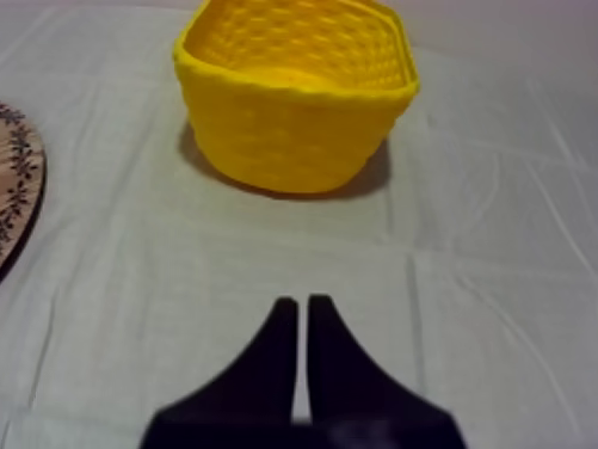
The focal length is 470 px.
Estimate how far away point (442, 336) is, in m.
0.31
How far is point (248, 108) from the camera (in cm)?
29.2
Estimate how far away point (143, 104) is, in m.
0.41
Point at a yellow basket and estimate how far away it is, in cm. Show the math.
Position in the image: (301, 122)
Edges: (184, 96), (413, 96)
Span in the image = 413 - 184 = 229 px
Real span ~ 16.0 cm
Distance from the camera = focal length * real span / span in the image = 470 * 16.0 / 229 = 32.8 cm
